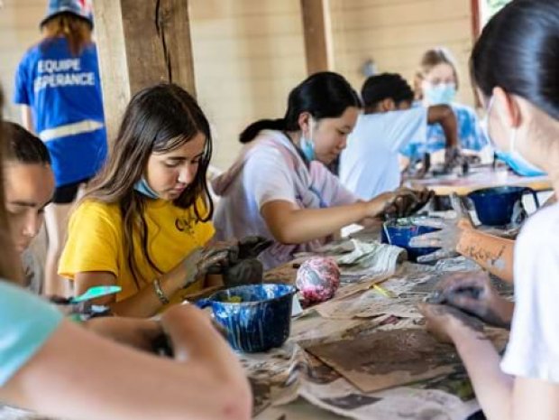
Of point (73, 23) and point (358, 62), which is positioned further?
point (358, 62)

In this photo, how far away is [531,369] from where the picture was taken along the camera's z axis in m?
0.90

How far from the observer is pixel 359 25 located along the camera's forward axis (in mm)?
5547

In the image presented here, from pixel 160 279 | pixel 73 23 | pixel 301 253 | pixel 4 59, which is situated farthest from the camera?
pixel 4 59

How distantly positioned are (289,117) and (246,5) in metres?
2.89

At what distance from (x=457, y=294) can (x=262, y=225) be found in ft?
3.63

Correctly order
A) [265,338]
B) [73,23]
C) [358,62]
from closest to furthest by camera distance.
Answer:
[265,338]
[73,23]
[358,62]

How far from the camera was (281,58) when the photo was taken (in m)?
5.27

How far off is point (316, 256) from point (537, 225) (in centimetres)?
106

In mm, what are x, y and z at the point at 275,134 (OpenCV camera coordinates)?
(-13, -248, 2416)

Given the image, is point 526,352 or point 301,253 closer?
point 526,352

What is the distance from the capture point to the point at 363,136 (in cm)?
365

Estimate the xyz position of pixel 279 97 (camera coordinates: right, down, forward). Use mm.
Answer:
(3, -812, 5316)

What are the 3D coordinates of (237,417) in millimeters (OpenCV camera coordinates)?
(-44, 215, 766)

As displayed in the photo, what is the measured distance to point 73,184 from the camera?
3.63 metres

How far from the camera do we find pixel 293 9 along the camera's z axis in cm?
522

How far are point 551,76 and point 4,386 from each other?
734 mm

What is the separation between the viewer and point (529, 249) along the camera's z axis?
35.7 inches

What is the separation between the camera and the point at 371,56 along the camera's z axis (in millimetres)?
5586

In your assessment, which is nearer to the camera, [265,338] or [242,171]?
[265,338]

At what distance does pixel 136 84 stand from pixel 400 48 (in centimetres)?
376

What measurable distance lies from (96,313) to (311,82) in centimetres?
153

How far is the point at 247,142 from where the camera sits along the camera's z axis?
249 centimetres
